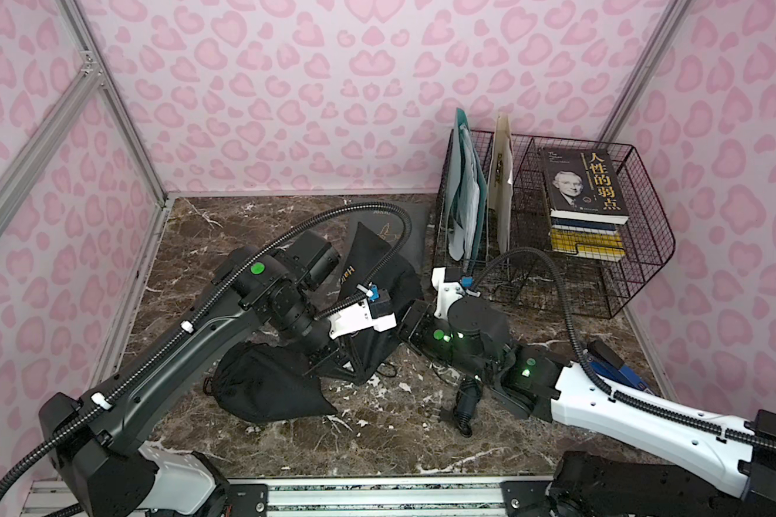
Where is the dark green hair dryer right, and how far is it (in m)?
(469, 390), 0.848 m
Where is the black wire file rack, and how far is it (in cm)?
(550, 208), 89.3 cm
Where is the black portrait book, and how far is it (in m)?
(582, 182), 0.941 m
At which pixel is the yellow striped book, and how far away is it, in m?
(597, 239), 0.975 m
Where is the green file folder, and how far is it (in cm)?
(469, 225), 92.0 cm
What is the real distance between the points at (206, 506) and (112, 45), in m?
0.907
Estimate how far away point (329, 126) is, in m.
1.112
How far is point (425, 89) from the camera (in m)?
1.039
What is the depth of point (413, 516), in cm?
74.6
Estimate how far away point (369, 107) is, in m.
1.074
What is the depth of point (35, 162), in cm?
74.5
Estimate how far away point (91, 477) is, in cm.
37.4
